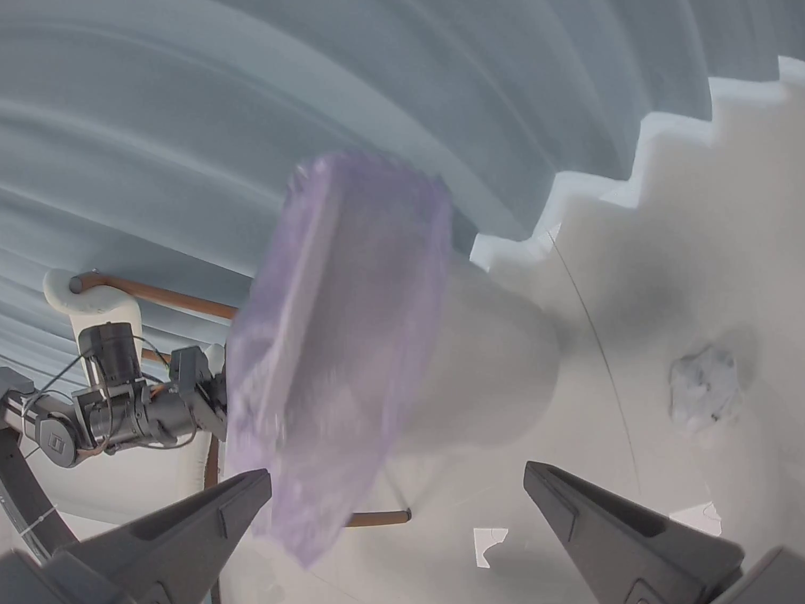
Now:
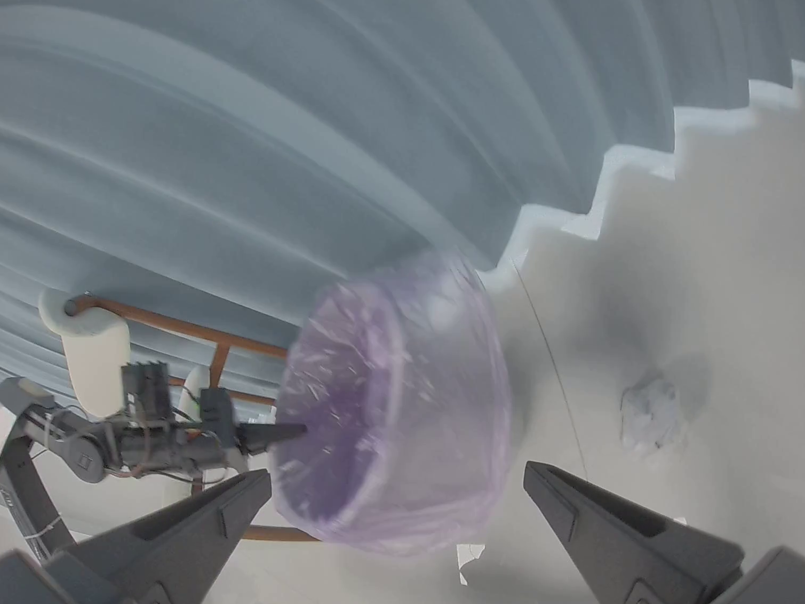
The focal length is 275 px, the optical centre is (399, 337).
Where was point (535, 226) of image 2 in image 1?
[572, 194]
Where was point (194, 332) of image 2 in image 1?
[208, 310]
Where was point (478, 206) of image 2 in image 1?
[514, 168]
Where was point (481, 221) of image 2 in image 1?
[517, 184]
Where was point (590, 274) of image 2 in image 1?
[632, 242]
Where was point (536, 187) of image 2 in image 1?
[573, 152]
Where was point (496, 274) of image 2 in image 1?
[530, 244]
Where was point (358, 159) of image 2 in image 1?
[389, 112]
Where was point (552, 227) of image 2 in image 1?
[590, 195]
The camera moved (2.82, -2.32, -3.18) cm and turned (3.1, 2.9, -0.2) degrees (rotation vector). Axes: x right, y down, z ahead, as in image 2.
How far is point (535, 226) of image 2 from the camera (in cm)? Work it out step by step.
In image 1: (572, 194)
Lens distortion: too large to triangulate
Estimated depth ~ 48.7 cm
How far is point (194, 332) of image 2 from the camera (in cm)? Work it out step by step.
In image 1: (208, 310)
Lens distortion: too large to triangulate
Estimated depth ~ 49.1 cm
